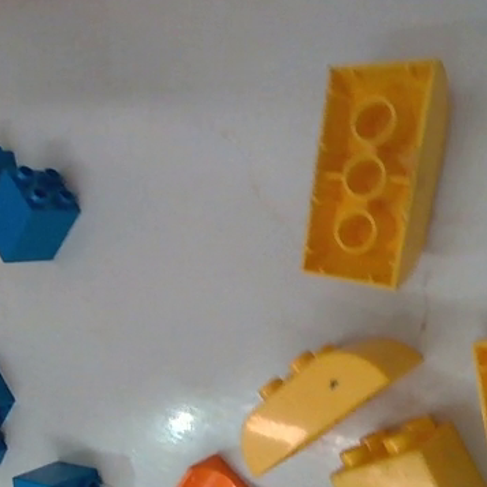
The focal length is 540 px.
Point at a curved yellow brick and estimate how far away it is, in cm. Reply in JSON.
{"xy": [329, 382], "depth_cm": 16.5}
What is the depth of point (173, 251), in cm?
24.3
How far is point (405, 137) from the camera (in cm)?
15.6
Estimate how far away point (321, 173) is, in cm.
16.8
